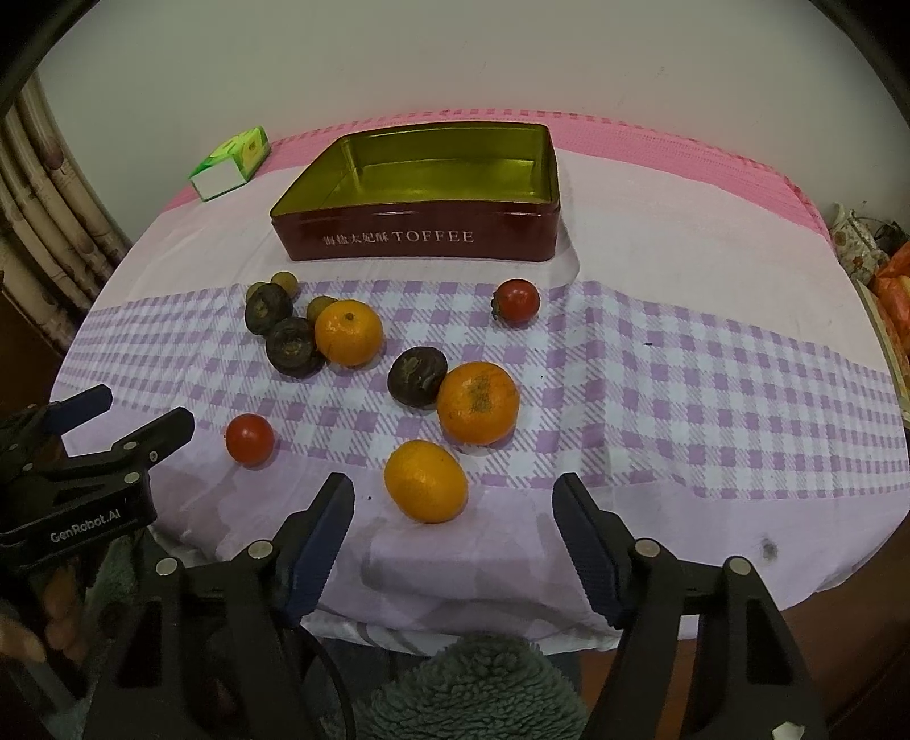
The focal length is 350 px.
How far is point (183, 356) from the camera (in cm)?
24.7
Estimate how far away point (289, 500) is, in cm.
18.0
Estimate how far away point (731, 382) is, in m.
0.18
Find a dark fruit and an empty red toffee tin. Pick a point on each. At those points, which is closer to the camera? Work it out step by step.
Dark fruit: pixel (416, 376), depth ~ 18.4 cm
Empty red toffee tin: pixel (420, 239), depth ~ 24.6 cm
Depths: 18.4 < 24.6
Closer to the camera: dark fruit
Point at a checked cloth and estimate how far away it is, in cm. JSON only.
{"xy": [682, 370], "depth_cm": 19.3}
